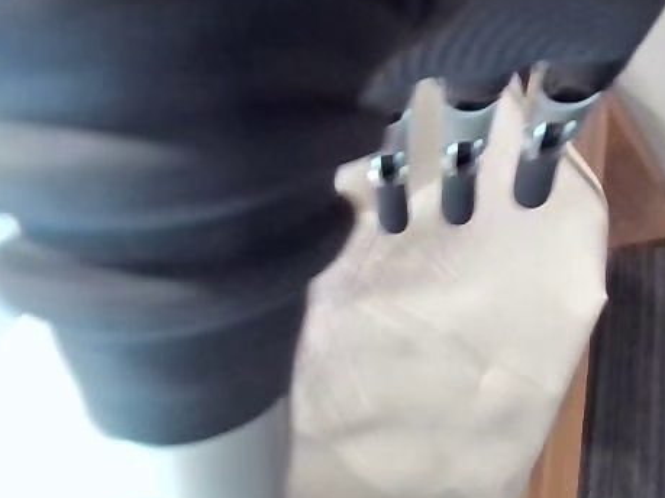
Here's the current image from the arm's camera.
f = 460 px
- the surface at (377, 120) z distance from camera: 3.0 in.
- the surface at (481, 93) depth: 5.3 in.
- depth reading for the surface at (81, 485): 6.4 in.
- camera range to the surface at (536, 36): 3.3 in.
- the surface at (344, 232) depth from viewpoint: 3.2 in.
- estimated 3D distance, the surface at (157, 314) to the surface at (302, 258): 0.9 in.
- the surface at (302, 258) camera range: 2.9 in.
